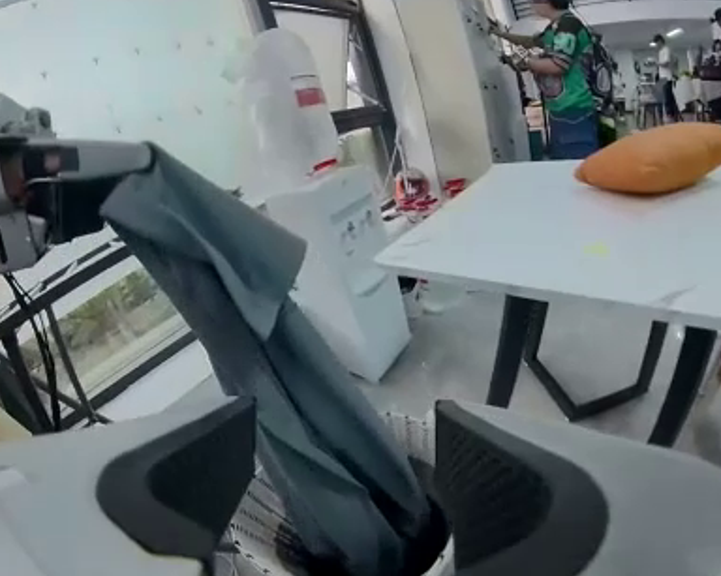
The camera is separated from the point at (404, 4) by 1.37 m.
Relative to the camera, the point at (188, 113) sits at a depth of 0.96 m.
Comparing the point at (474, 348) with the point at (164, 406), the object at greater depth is the point at (474, 348).
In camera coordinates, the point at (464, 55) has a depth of 1.40 m.
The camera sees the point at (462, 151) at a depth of 1.79 m.
